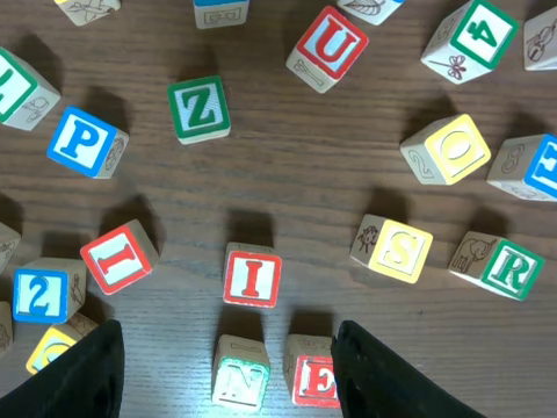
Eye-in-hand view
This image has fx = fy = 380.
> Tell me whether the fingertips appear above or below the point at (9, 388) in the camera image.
Above.
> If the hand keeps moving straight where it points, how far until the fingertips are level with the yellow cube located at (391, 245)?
110 mm.
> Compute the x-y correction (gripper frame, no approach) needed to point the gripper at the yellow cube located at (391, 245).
Right by 94 mm / down by 39 mm.
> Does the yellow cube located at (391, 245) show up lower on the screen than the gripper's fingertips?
No.
